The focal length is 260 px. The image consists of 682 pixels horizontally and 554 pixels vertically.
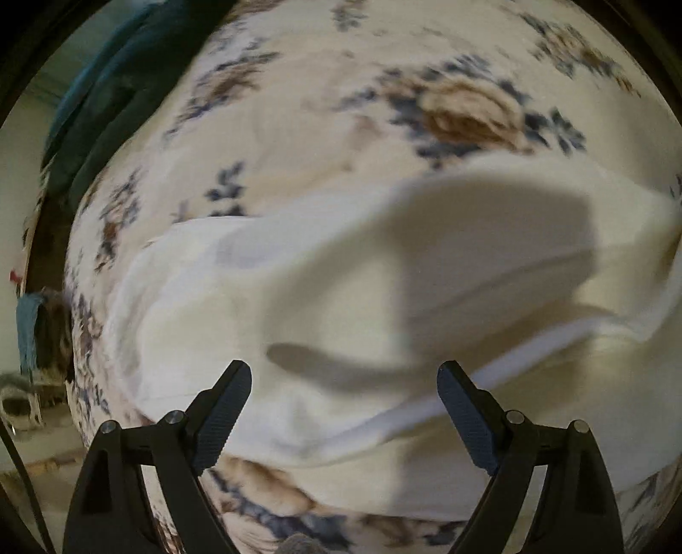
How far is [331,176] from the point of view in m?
0.196

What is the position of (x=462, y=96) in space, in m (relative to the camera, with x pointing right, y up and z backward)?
(0.111, 0.179, -0.174)

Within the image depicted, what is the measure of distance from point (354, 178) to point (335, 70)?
168mm

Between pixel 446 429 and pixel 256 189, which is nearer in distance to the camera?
pixel 446 429

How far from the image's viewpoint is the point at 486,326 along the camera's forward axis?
12.9 centimetres

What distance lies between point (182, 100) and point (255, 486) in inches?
22.38

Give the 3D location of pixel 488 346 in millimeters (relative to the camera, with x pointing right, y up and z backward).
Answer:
(83, -32, -130)

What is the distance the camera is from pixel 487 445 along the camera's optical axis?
6.1cm

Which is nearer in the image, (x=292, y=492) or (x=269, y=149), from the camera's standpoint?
(x=292, y=492)

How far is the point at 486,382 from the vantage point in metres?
0.123

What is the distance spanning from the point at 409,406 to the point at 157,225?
1.051ft

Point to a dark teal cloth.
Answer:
[102, 106]

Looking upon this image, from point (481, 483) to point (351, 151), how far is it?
264 millimetres

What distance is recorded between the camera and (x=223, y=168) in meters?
0.234

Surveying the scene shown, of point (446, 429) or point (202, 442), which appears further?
point (446, 429)

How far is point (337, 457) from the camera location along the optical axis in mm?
137

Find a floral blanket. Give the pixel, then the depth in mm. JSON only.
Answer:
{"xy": [324, 115], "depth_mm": 210}

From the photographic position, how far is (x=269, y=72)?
0.252 m

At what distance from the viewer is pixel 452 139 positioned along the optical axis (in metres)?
0.171
